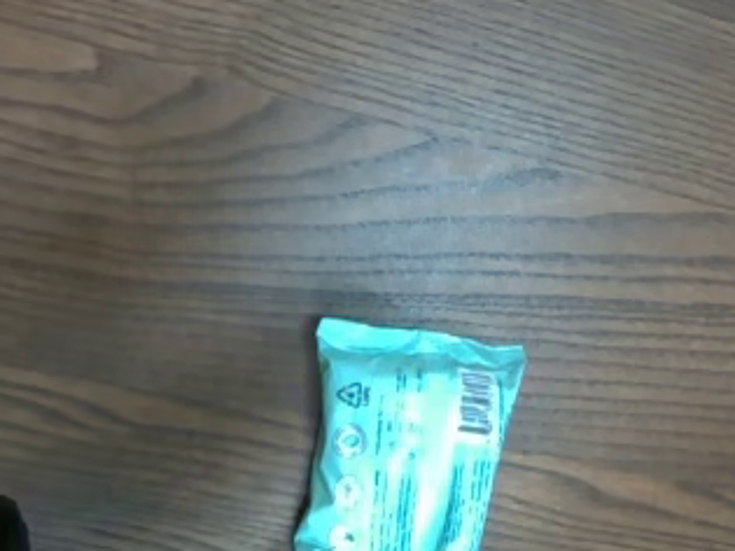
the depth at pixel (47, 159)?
288 mm.
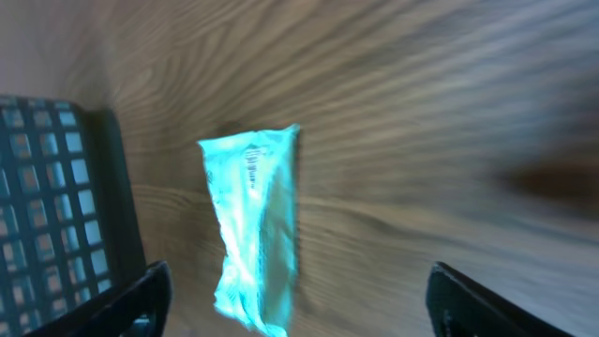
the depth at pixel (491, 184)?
120 mm.
